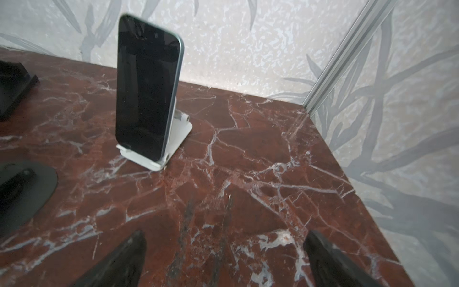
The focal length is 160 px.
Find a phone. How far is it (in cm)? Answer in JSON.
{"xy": [146, 91], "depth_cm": 18.4}
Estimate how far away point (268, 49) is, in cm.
40.0
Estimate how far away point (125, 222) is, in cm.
18.2
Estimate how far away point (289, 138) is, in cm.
35.5
